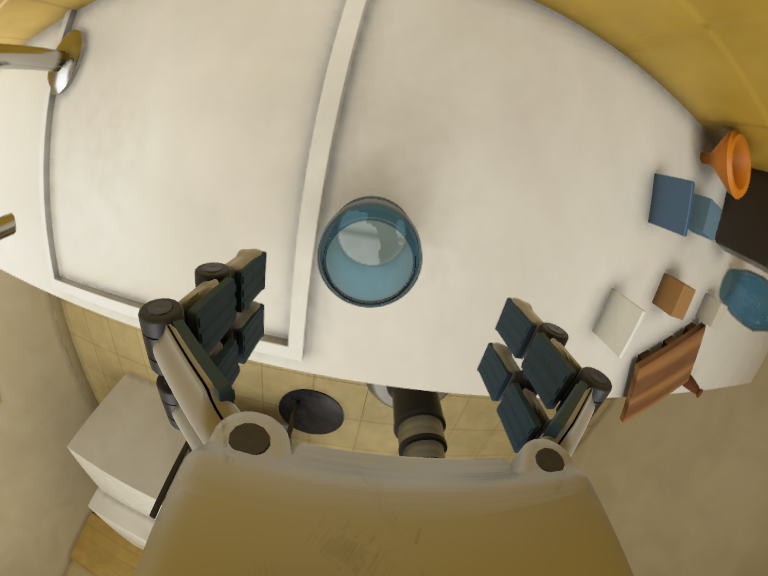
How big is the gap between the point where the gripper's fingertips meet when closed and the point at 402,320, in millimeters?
204

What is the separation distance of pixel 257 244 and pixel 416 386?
0.895 ft

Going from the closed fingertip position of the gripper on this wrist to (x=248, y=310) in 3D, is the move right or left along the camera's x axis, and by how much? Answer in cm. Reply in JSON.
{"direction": "left", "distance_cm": 6.4}

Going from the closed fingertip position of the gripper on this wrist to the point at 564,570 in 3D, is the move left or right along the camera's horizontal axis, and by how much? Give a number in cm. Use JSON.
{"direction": "right", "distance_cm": 3.0}

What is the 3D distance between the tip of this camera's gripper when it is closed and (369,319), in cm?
20.1

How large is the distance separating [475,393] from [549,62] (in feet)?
1.446

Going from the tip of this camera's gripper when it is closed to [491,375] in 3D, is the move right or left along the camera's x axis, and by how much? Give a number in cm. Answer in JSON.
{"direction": "right", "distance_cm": 5.6}

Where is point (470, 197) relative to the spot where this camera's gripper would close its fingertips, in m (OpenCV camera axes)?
(0.091, -0.109, 0.144)

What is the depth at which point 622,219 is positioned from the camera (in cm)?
29.9

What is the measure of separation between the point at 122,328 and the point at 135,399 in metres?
0.480

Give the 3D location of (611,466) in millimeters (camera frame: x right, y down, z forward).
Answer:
(1733, 1360, 1519)

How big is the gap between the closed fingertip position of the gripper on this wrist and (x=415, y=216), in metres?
0.179

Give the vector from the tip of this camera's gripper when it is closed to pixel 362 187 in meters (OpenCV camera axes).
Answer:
(-0.021, -0.115, 0.139)

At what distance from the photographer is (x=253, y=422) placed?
4.9 cm

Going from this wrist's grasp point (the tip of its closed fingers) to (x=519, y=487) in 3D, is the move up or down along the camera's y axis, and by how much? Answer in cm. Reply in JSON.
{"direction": "down", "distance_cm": 2.2}

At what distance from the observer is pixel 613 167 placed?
27.2cm

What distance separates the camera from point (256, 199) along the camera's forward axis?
0.288 meters

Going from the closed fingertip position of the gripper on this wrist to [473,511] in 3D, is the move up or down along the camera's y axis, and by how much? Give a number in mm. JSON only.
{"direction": "down", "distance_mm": 22}

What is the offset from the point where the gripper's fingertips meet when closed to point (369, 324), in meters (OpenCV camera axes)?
(-0.016, 0.028, 0.202)

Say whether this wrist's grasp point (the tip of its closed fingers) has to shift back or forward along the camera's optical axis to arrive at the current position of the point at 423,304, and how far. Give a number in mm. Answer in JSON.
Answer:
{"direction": "forward", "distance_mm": 193}
